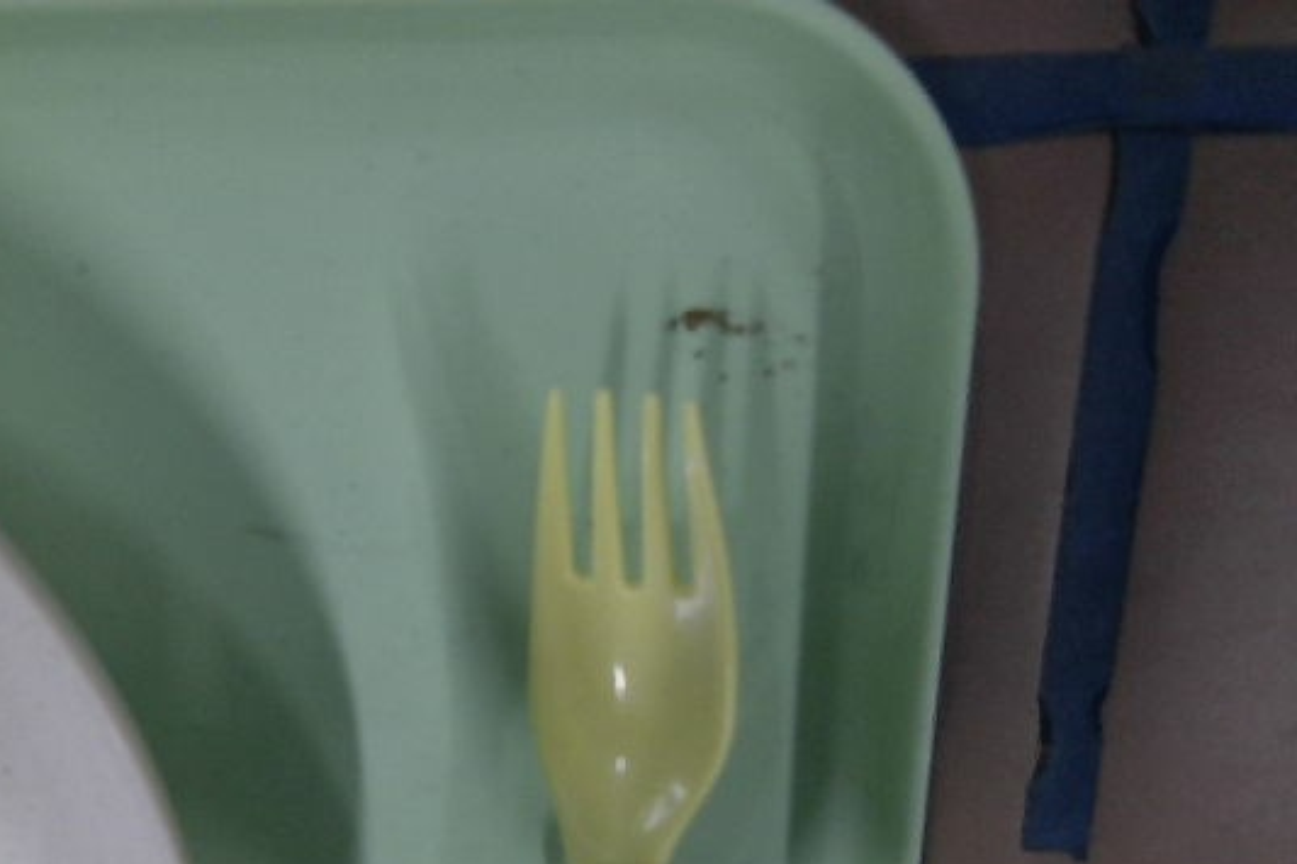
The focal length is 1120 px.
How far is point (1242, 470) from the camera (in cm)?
14.9
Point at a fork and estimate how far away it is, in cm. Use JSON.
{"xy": [633, 668], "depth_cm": 14.5}
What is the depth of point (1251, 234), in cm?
14.0
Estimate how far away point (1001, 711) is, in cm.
15.9
